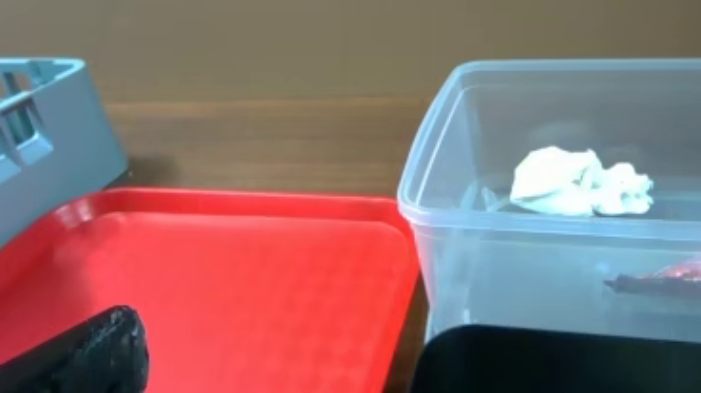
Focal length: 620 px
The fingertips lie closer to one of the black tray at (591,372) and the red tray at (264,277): the black tray.
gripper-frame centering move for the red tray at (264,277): Left: 0.115 m / down: 0.189 m.
